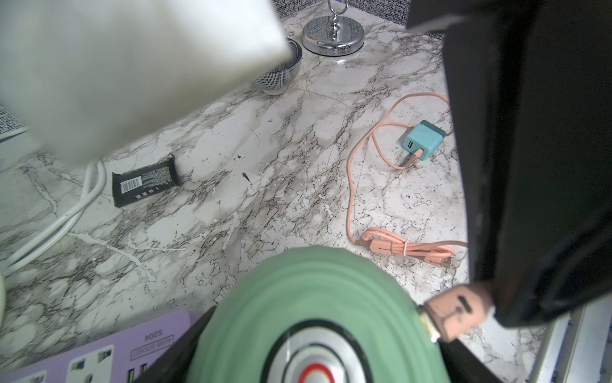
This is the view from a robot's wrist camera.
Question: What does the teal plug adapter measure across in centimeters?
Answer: 4.5cm

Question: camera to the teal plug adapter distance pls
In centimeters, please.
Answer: 29.6cm

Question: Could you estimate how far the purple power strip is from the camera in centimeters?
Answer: 17.0cm

